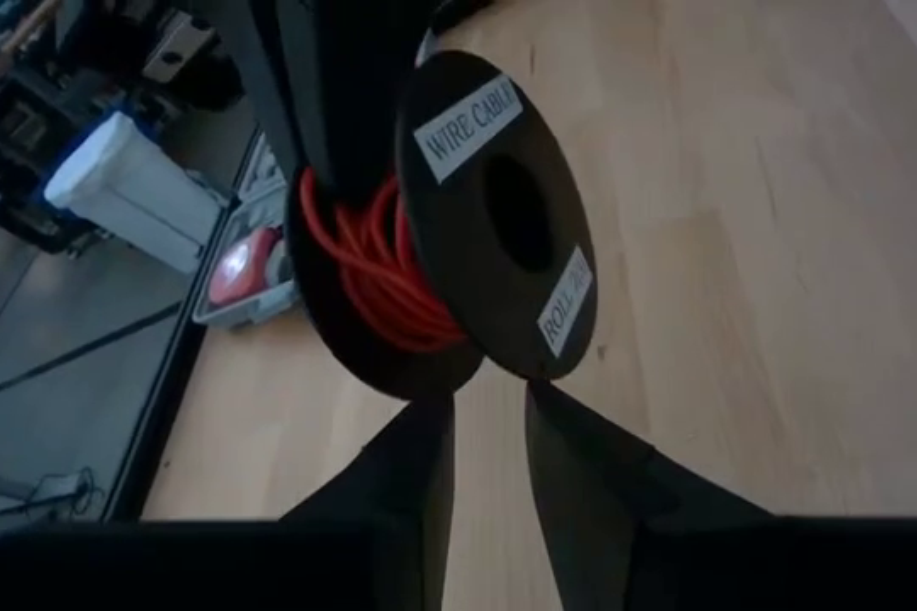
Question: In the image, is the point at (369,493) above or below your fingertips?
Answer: below

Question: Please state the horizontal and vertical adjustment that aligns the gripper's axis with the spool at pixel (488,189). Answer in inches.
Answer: left by 0.1 in; up by 1.6 in

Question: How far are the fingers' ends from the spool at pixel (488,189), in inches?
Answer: 1.7 in

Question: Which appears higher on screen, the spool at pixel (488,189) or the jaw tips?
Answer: the spool at pixel (488,189)

